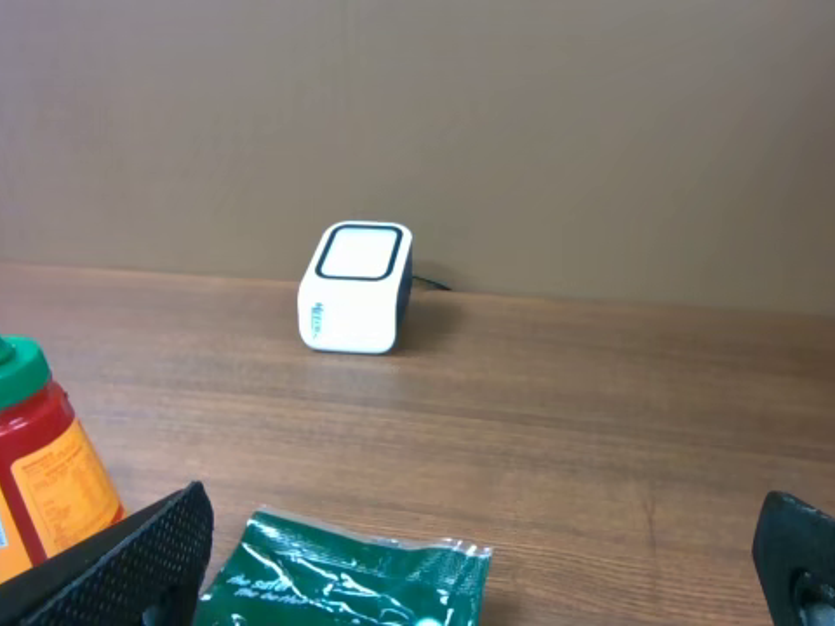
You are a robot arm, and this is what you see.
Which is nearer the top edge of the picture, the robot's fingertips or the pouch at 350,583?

the robot's fingertips

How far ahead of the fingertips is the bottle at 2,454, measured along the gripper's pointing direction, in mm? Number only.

84

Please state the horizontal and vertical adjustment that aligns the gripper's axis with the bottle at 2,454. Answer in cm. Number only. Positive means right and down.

(-16.9, 5.6)

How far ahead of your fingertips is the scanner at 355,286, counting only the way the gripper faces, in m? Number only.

0.390

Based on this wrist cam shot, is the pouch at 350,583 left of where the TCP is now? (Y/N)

Y

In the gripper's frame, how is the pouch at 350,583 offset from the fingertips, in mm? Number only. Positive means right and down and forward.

(-65, 161, 120)

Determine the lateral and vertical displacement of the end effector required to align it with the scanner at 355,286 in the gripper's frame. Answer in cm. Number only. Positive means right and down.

(-11.6, 11.6)

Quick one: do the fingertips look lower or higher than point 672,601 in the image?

higher

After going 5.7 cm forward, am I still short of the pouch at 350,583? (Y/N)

Y

